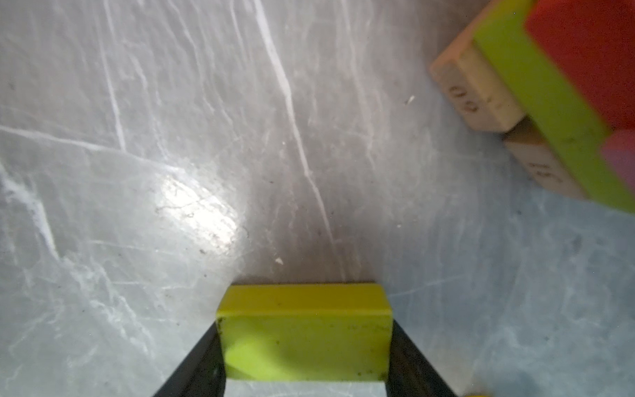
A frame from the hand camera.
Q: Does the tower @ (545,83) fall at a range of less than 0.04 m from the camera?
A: nope
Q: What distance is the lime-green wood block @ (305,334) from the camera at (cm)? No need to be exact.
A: approximately 8 cm
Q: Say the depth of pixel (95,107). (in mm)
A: approximately 73 mm
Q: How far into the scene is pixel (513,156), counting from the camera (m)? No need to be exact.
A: approximately 0.08 m
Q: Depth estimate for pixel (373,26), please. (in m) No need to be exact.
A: approximately 0.07 m
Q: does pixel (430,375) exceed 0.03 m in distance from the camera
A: yep
